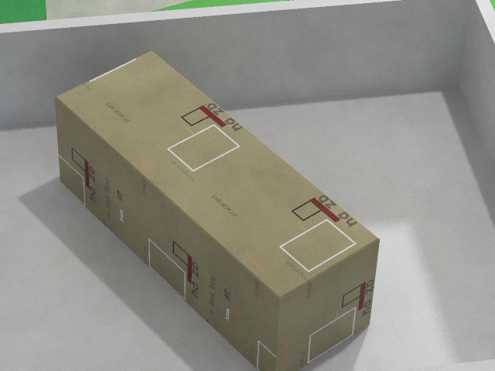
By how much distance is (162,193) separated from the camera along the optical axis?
870mm

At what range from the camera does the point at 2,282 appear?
91.3 centimetres

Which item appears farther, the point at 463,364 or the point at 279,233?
the point at 279,233

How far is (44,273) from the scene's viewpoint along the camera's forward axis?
36.17 inches

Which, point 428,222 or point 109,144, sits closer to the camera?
point 109,144

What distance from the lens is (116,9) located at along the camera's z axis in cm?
254.9

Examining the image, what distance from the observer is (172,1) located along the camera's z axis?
256.9 centimetres

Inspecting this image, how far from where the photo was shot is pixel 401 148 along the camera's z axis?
1002 mm

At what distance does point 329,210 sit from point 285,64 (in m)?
0.174

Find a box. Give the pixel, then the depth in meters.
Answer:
[216,214], 0.859 meters

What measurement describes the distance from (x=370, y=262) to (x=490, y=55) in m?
0.184

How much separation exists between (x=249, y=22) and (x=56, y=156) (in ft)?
0.465

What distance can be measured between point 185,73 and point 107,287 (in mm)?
160

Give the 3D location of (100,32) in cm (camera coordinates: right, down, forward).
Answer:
(-8.7, -9.1, 97.0)

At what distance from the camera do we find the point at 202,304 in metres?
0.890

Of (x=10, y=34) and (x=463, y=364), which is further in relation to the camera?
(x=10, y=34)

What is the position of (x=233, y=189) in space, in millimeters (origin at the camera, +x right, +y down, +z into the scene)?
(-8, 2, 873)

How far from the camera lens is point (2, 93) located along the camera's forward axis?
990mm
